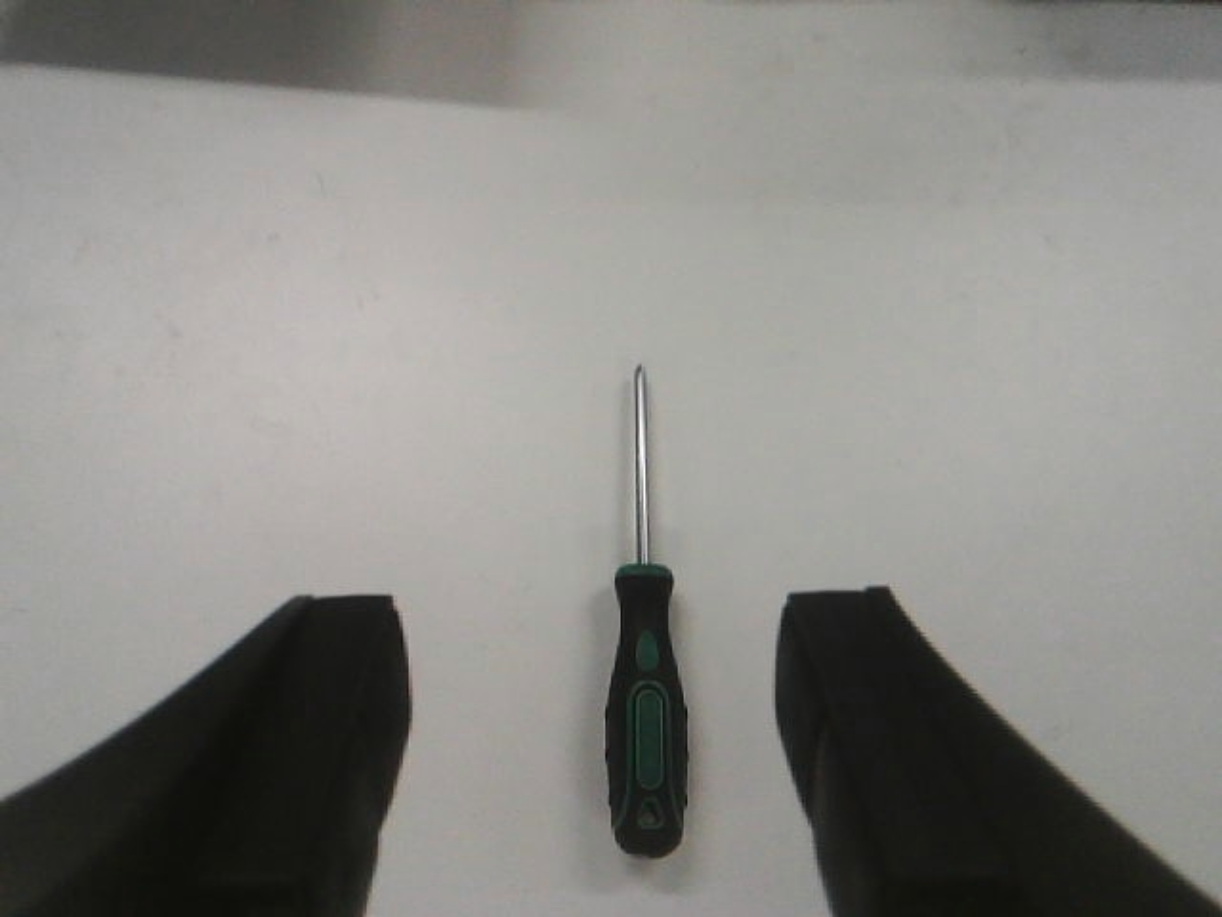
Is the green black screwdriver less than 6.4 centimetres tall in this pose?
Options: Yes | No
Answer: Yes
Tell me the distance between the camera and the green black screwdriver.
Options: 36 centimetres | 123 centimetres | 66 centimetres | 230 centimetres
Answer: 36 centimetres
